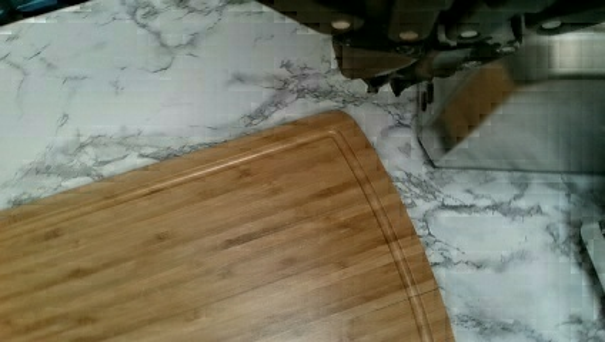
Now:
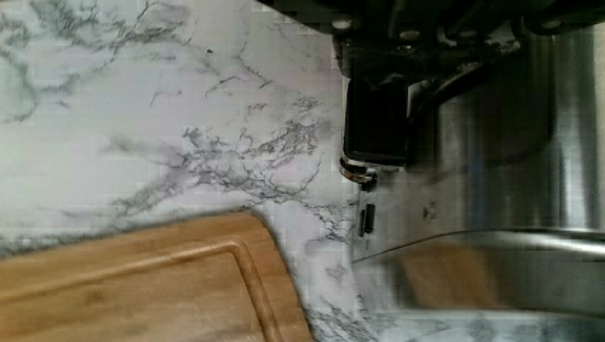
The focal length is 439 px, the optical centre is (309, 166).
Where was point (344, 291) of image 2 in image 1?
[413, 161]
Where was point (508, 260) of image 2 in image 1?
[522, 56]
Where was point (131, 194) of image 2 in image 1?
[252, 111]
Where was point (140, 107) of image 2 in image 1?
[246, 50]
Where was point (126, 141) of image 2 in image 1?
[242, 75]
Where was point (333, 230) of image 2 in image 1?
[399, 120]
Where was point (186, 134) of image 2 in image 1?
[282, 65]
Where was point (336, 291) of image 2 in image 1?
[407, 161]
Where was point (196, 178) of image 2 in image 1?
[295, 95]
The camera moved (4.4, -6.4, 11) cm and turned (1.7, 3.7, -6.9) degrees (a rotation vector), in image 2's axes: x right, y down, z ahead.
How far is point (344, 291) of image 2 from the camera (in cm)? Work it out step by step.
In image 1: (413, 161)
Lens distortion: small
With the camera's turn undone = (413, 161) rotated by (-1.7, -3.7, 6.9) degrees = (383, 185)
Parallax in y = 185 - 291 = -106 px
Pixels from centre = 185 - 166 = 19 px
Depth = (focal length · move down - pixels from centre · move ahead) / parallax = (439 · (-6.4) - 19 · 11) / (-106) = (-2809.6 - 209) / (-106) = -3018.6 / (-106) = 28.5 cm
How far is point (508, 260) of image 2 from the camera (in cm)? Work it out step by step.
In image 1: (522, 56)
Lens distortion: small
With the camera's turn undone = (522, 56) rotated by (-1.7, -3.7, 6.9) degrees = (497, 96)
Parallax in y = 96 - 260 = -164 px
Pixels from centre = 96 - 166 = -70 px
Depth = (focal length · move down - pixels from centre · move ahead) / parallax = (439 · (-6.4) - (-70) · 11) / (-164) = (-2809.6 - (-770)) / (-164) = -2039.6 / (-164) = 12.4 cm
